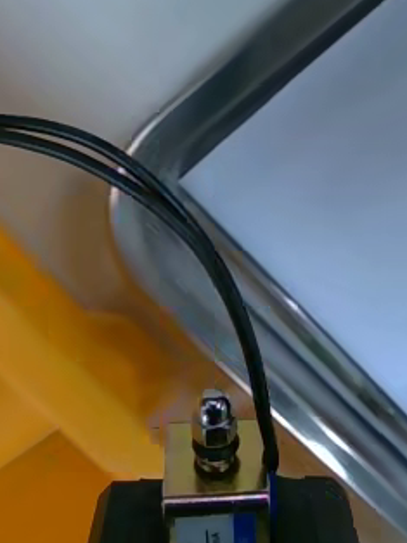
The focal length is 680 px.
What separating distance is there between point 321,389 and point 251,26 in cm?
12.9

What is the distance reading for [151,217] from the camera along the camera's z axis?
0.664ft

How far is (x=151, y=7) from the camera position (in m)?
0.198

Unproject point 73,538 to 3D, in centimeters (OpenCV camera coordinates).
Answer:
(-3.9, 8.0, 22.0)

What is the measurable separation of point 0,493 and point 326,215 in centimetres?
15.6

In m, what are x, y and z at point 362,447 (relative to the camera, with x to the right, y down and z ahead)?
(0.058, 0.063, 0.255)

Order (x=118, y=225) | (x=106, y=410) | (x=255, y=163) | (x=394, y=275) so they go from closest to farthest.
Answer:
(x=106, y=410), (x=118, y=225), (x=255, y=163), (x=394, y=275)

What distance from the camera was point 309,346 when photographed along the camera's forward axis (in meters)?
0.251

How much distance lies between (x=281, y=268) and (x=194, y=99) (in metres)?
0.079

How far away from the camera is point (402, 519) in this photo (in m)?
0.264

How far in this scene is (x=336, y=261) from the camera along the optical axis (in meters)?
0.241

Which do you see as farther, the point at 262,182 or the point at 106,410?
the point at 262,182

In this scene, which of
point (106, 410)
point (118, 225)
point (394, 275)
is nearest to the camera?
point (106, 410)

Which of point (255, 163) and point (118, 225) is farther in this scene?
point (255, 163)

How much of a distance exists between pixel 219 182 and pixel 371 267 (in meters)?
0.065

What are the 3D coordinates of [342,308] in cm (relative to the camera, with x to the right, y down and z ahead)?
(5.1, 1.3, 25.1)

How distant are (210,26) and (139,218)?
0.063 m

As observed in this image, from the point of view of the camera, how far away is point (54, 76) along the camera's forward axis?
20.6 centimetres

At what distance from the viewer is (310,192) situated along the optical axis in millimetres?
228

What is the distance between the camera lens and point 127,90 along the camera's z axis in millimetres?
210

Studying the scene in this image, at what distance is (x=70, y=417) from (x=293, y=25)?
0.118 m

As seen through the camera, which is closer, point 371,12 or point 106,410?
point 106,410

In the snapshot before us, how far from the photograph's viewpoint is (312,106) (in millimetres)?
214
